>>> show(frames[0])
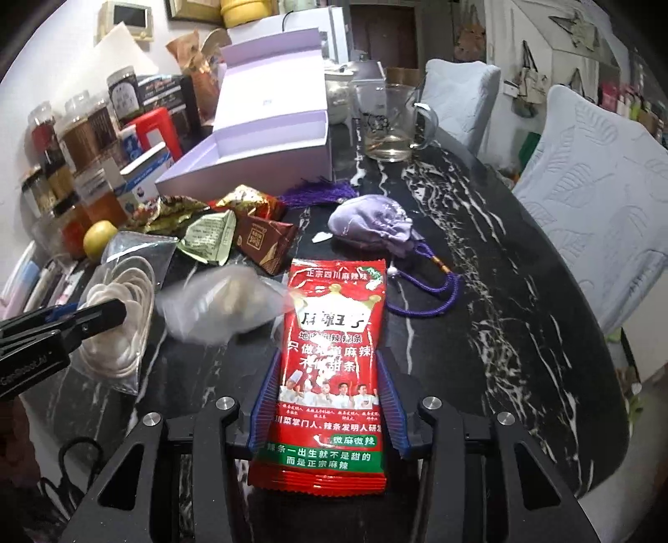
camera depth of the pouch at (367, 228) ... 18.5 centimetres
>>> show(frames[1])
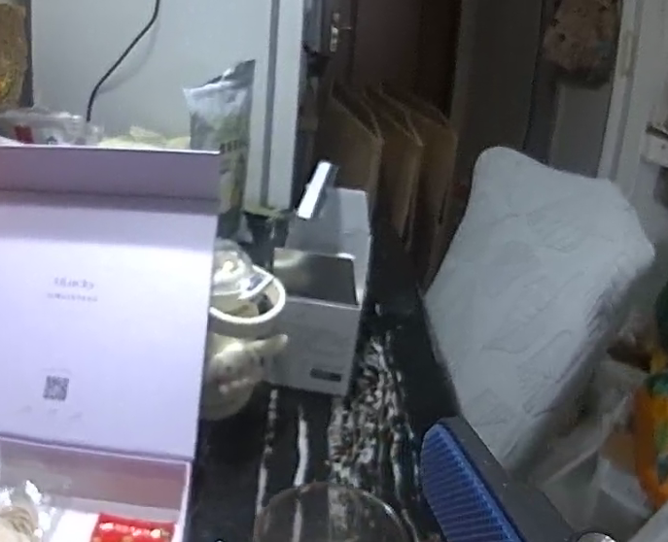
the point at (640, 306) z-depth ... 204.6 centimetres
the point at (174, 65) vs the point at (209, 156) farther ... the point at (174, 65)
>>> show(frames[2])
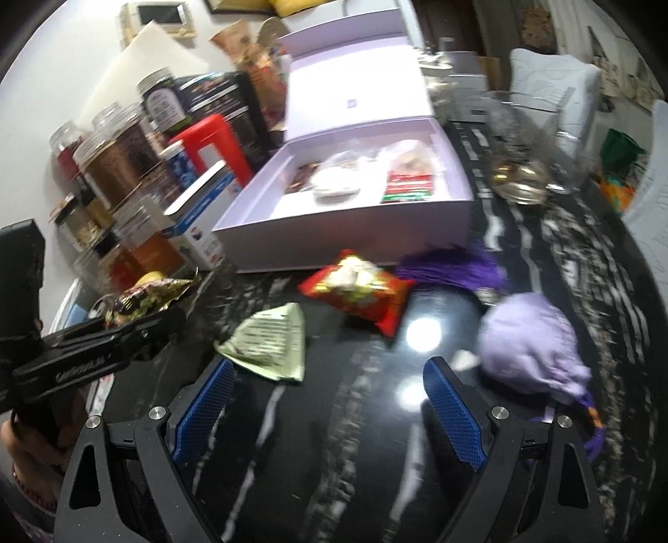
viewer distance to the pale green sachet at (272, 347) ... 16.8 centimetres
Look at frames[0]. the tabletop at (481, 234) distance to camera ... 21.0 centimetres
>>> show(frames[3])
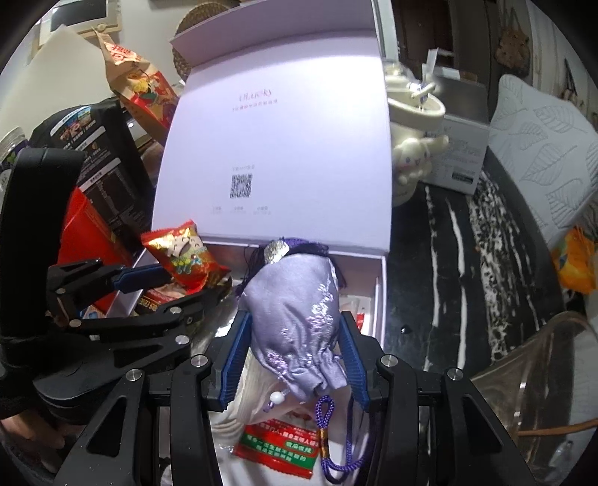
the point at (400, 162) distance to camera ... 17.7 centimetres
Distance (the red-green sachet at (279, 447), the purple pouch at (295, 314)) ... 10.1 centimetres
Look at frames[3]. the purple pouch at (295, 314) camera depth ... 10.6 centimetres
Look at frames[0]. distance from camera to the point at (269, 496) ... 9.6 centimetres
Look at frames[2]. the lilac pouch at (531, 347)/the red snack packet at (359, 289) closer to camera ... the lilac pouch
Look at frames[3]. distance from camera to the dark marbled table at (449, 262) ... 19.3 centimetres
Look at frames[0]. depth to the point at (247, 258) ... 21.8 centimetres
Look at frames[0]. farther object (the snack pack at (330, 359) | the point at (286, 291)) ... the point at (286, 291)
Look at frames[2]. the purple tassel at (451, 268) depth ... 17.7 centimetres
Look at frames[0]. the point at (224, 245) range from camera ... 21.9 centimetres
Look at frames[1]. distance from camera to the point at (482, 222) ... 92.3 centimetres
